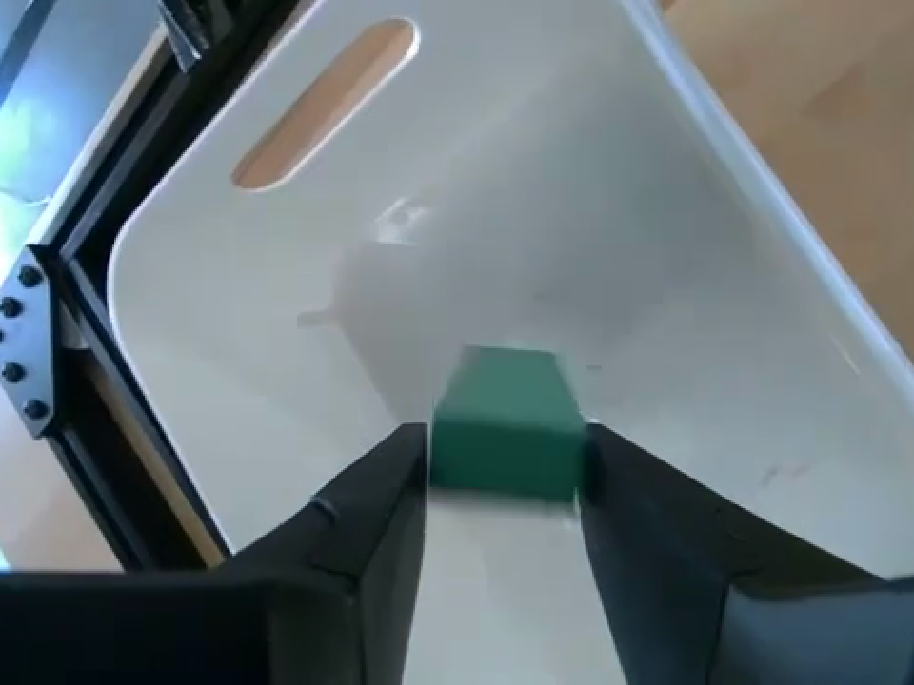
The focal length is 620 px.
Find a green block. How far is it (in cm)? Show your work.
Position in the image: (507, 450)
Opposite edges: (435, 413), (584, 431)
Size in pixels = sqrt((584 - 435)^2 + (431 - 413)^2) = 150 px
Physical size: about 2.4 cm
Depth = focal length * physical size / size in pixels = 620 * 2.4 / 150 = 9.9 cm
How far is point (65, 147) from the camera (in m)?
0.274
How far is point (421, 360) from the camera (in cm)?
20.1
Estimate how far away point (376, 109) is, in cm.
15.0
